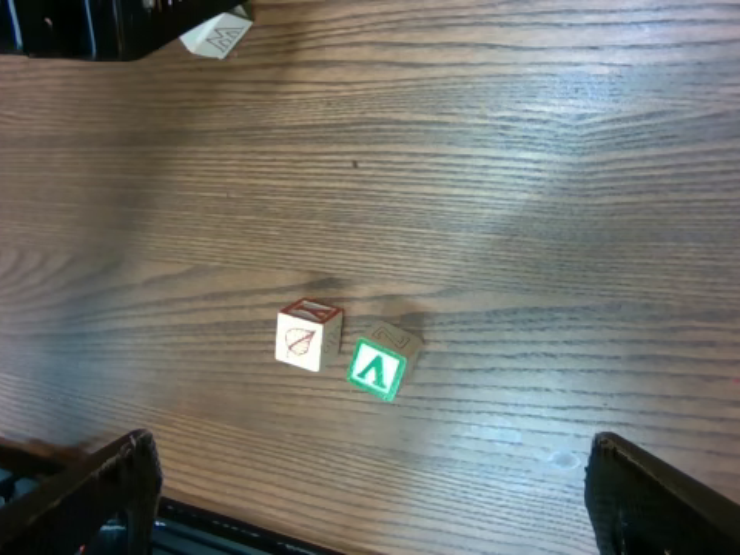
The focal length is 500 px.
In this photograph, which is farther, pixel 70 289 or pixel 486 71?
pixel 70 289

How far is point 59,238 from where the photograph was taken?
0.394m

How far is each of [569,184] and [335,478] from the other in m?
0.243

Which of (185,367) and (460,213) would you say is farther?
(185,367)

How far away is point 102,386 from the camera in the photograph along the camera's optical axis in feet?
1.370

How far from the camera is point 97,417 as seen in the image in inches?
16.95

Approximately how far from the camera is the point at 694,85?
215mm

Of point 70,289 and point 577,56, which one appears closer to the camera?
point 577,56

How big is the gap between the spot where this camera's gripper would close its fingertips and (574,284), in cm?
19.3

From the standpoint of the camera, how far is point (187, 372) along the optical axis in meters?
0.375

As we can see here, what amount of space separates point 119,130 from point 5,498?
1.211 feet

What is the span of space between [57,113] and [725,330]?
440mm

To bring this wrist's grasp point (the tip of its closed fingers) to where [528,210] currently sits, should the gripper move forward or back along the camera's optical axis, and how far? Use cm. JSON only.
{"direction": "forward", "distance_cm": 15.9}

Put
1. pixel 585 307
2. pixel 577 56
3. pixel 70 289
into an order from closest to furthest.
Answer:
pixel 577 56
pixel 585 307
pixel 70 289

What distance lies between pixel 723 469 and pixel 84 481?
0.944 feet

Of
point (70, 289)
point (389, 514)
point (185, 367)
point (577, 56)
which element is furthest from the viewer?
point (70, 289)

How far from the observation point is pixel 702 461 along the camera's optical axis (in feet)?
0.822

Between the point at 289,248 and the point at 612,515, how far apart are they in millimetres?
253

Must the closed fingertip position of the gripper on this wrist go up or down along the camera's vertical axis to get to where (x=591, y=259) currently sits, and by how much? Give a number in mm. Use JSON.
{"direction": "up", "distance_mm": 43}

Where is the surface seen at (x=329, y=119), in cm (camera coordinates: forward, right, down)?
(28.3, -2.3, -9.0)

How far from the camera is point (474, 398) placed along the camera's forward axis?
0.290 meters

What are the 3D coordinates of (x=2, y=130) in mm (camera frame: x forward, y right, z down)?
(389, -289, -116)

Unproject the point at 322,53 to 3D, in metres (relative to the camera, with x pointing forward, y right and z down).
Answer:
(0.275, -0.026, -0.124)

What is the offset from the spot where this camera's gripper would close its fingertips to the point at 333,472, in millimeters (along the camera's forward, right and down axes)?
(249, -25, 100)

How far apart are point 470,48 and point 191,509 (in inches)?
15.60

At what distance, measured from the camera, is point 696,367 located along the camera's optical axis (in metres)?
0.242

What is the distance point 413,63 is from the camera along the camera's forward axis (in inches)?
10.15
